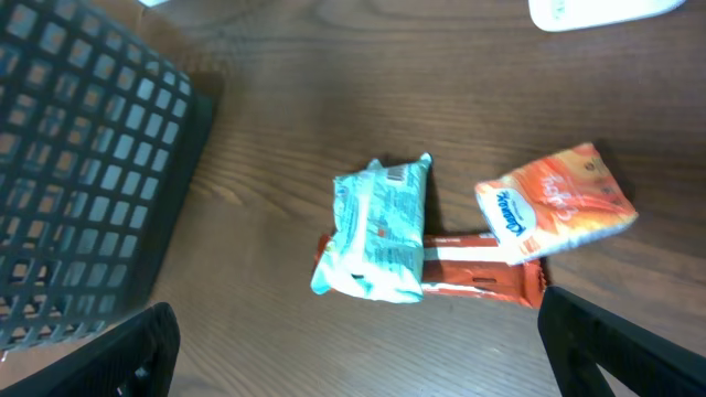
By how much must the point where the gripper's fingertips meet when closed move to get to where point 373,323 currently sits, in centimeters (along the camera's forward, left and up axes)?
(19.0, -1.9, -6.6)

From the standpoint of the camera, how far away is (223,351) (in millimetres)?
365

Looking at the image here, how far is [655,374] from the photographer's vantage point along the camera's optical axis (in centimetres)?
6.1

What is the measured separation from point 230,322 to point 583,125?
35.9 centimetres

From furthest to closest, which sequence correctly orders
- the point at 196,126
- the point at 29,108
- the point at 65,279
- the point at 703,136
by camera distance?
the point at 196,126
the point at 65,279
the point at 29,108
the point at 703,136

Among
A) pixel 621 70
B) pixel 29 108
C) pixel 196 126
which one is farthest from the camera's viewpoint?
pixel 196 126

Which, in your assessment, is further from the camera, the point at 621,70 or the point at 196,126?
the point at 196,126

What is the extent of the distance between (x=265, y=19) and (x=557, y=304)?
0.510 metres

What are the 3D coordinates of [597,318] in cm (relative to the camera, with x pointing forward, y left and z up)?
(7.7, -5.4, -2.6)

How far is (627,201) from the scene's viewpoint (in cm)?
19.5

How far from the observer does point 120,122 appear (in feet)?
1.270

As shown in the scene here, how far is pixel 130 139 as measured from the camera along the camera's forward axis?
1.309 ft

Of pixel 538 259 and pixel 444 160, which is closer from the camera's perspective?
pixel 538 259

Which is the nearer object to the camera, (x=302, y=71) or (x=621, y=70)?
(x=621, y=70)

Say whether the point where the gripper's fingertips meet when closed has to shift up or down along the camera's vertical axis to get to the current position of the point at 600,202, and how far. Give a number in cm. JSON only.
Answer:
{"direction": "up", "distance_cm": 3.2}

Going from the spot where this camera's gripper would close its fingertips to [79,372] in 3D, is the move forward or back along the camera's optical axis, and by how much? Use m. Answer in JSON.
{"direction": "back", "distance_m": 0.036}

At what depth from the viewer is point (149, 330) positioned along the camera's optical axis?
0.079 metres

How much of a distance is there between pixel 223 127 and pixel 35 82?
19.1 centimetres

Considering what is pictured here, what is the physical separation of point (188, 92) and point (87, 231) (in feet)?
0.654

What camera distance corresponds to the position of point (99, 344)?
0.221ft

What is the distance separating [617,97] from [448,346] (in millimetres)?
203

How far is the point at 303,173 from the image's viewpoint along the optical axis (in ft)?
1.212

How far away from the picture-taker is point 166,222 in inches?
18.11

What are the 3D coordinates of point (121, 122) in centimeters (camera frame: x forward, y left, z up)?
(38.8, 24.9, 8.1)

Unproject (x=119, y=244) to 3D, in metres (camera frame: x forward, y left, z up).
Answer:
(0.413, 0.267, -0.055)

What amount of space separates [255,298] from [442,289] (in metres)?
0.201

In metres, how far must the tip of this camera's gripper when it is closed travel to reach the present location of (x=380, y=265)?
0.140
